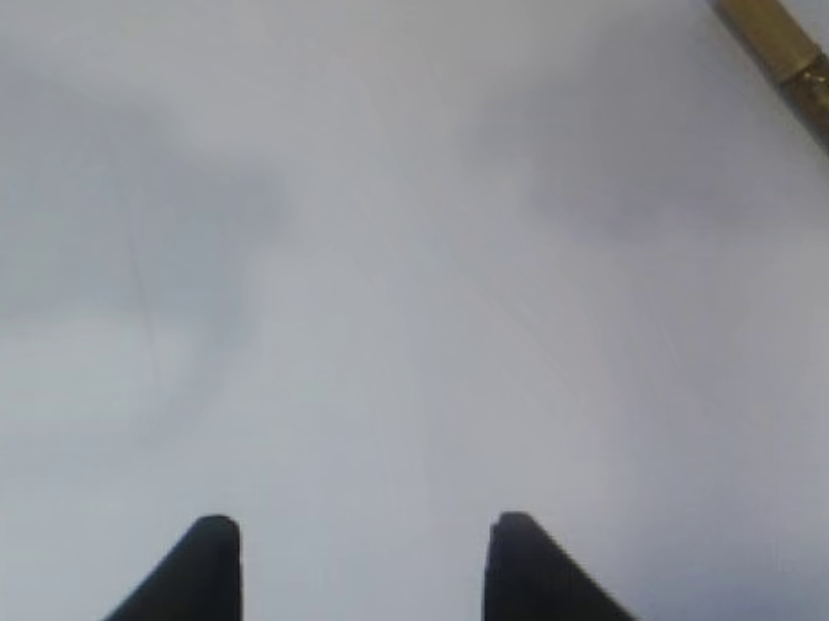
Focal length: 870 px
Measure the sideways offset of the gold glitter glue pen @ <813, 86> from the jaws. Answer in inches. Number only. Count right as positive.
5.0
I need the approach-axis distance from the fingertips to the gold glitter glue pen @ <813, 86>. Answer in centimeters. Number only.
15.6
